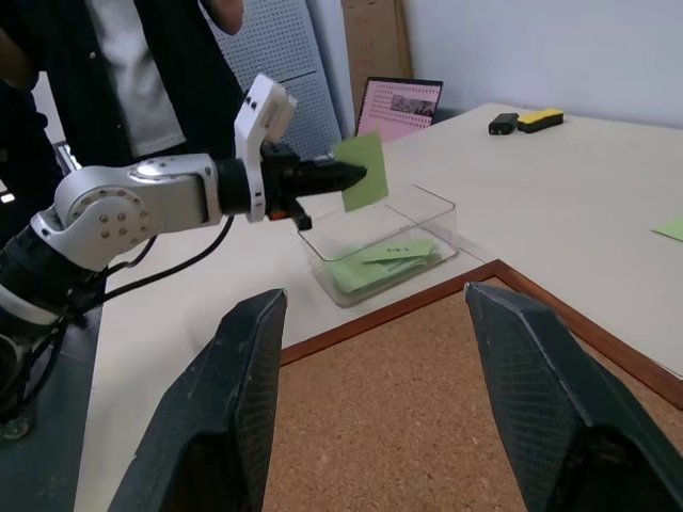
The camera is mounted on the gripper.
[request] Is the camera closer to the person at 129,75 than to the note at 375,186? Yes or no?
[reply] no
[request] How far away does pixel 382,492 sit from the point where this was shot?
[reply] 0.234 m
[request] Depth to the box at 432,226, please.
[reply] 0.426 m
[request] How far into the scene is pixel 282,303, counting from the camera?
[reply] 0.096 m
[request] What distance separates pixel 109,443 from the camera?
[reply] 0.329 m
[request] The person at 129,75 to pixel 157,200, how far?
[reply] 0.732 m
[request] Estimate depth: pixel 609,312.
[reply] 0.318 m
[request] Pixel 544,494 further away than pixel 467,390? Yes or no?
[reply] no
